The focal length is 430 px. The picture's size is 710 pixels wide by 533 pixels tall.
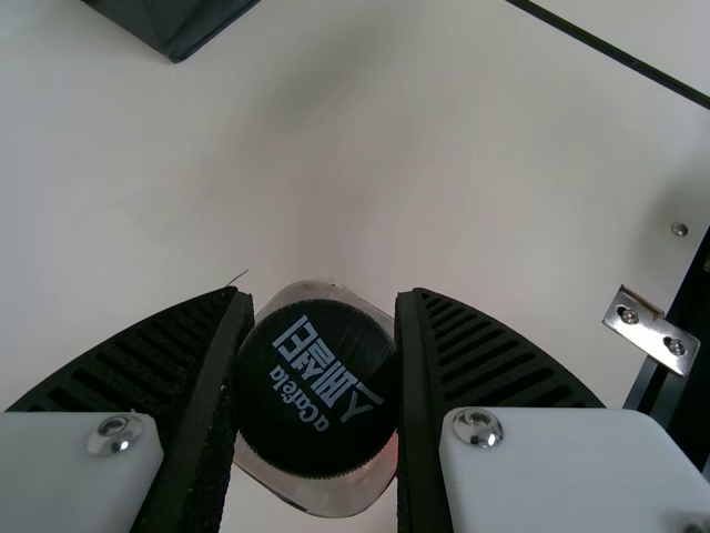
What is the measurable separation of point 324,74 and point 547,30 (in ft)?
0.776

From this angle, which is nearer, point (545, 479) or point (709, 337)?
point (545, 479)

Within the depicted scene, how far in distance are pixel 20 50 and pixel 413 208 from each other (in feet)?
1.239

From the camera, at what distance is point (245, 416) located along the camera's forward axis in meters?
0.098

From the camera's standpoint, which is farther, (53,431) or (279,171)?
(279,171)

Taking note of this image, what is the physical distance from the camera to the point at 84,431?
0.067 meters

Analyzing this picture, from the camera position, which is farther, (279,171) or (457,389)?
(279,171)

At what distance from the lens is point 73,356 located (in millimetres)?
295

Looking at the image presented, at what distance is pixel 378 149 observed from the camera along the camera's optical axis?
1.223 feet

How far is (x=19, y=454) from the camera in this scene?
0.209ft

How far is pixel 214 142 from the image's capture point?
0.364 meters

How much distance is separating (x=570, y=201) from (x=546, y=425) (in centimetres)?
34.5

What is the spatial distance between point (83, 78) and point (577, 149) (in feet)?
1.459

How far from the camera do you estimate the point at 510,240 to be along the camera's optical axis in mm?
350

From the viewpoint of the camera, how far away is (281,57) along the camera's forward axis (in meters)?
0.402

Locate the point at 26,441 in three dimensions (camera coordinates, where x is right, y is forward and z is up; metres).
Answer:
(-0.050, 0.066, -0.028)

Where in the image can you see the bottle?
(333,494)

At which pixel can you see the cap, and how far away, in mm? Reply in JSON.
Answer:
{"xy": [316, 389], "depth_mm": 96}

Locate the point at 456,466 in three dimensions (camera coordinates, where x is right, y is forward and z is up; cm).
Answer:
(1.5, 6.3, -3.0)
